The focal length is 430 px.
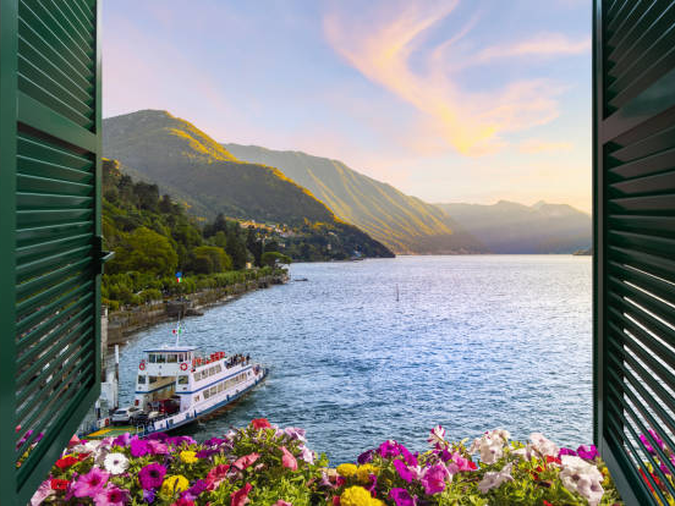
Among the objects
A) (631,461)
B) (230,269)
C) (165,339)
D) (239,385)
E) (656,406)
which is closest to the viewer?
(656,406)

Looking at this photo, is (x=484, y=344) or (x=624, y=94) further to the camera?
(x=484, y=344)

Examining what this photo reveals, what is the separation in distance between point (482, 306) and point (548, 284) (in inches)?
1339

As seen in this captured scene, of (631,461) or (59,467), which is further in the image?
(59,467)

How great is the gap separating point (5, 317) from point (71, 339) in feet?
2.13

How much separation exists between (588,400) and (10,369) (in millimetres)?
19649

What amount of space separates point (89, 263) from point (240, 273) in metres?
56.9

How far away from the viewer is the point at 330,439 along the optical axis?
40.1 ft

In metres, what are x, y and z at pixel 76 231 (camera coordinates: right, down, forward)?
(-0.83, -0.07, 1.37)

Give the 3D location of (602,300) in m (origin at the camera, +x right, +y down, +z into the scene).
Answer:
(0.78, 0.14, 1.23)

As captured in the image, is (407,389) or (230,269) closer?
(407,389)

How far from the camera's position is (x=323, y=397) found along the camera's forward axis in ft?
53.9

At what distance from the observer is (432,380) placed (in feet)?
63.2

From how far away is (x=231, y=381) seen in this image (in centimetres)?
1490

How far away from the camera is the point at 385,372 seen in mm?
20518

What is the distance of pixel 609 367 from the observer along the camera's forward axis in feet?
3.95

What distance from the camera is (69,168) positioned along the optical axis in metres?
1.29

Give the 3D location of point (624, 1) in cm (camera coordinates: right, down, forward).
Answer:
(76, -67, 112)

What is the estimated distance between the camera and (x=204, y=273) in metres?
51.0

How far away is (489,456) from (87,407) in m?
1.57

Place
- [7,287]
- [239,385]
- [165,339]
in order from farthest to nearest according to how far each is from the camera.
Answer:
1. [165,339]
2. [239,385]
3. [7,287]

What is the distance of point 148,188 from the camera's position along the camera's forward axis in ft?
177

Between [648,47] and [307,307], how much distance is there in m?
42.0
